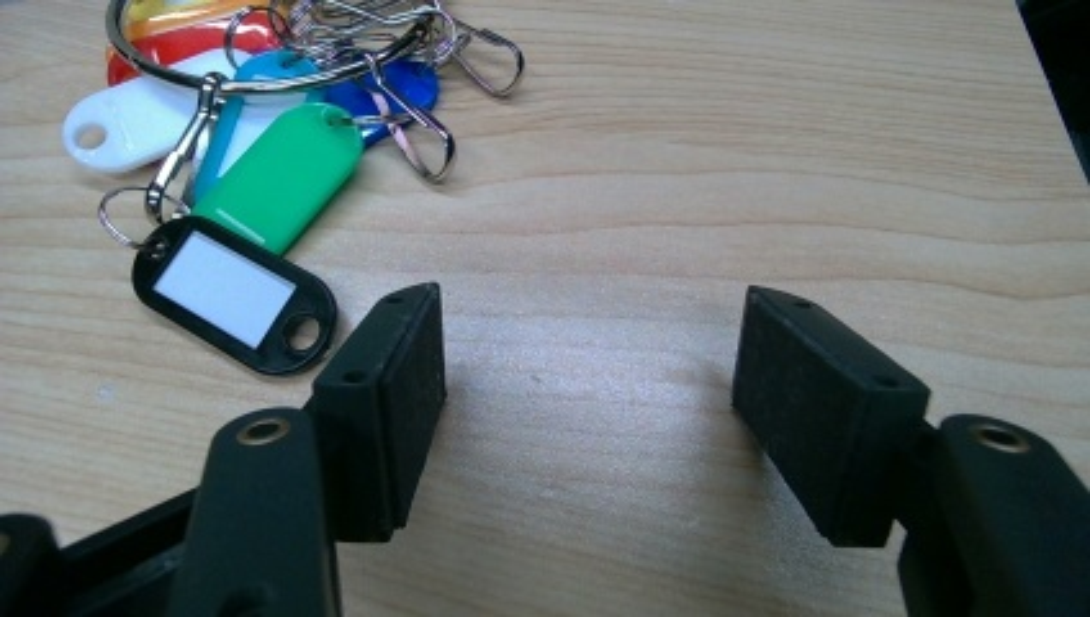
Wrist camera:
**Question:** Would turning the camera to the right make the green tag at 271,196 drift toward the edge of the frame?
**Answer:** Yes.

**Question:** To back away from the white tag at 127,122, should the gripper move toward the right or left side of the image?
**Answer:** Right.

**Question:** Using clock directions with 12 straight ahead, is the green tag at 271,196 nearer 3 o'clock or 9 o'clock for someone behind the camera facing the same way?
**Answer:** 9 o'clock.

